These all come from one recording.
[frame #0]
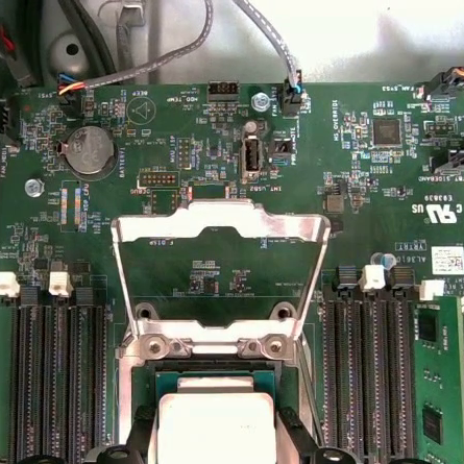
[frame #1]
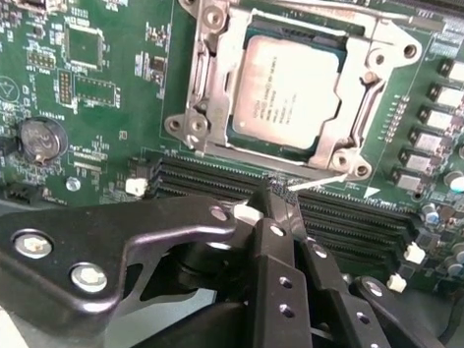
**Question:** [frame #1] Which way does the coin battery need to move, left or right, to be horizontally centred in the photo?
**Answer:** Right.

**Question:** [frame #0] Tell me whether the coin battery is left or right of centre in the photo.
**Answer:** Left.

